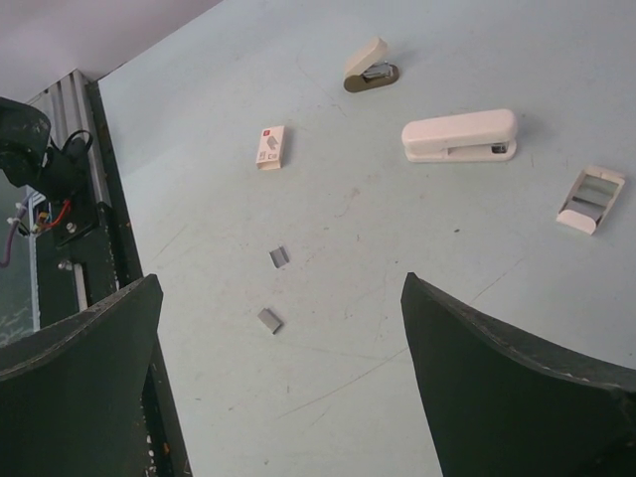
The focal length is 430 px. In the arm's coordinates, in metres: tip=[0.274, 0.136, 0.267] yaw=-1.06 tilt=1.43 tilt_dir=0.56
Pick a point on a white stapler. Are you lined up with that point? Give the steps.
White stapler: at (464, 138)
Where the gripper would land if lowered vertically: (383, 403)
Offset right in the picture ≈ 0.111 m
Offset up in the picture ≈ 0.227 m
Picture right, in the arm's axes = (cos(yaw), sin(yaw)) = (cos(-1.06), sin(-1.06)) = (0.489, -0.872)
Picture up, in the arm's axes = (-sin(yaw), cos(yaw)) = (0.872, 0.489)
Move = offset right × picture right + offset up × picture up = 0.111 × (0.489, -0.872) + 0.227 × (0.872, 0.489) = (0.252, 0.014) m
New position = tip + move = (0.274, 0.136) + (0.252, 0.014) = (0.526, 0.150) m
Distance to move = √(0.252² + 0.014²) = 0.252 m
Lined up (within 0.02 m)? 0.252 ≥ 0.02, so no
